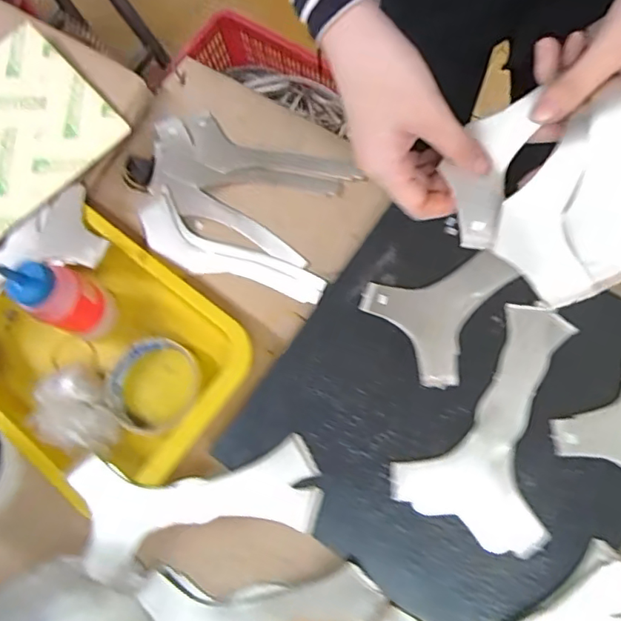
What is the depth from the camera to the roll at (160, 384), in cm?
48.3
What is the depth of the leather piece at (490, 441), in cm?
43.5
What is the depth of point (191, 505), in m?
0.424
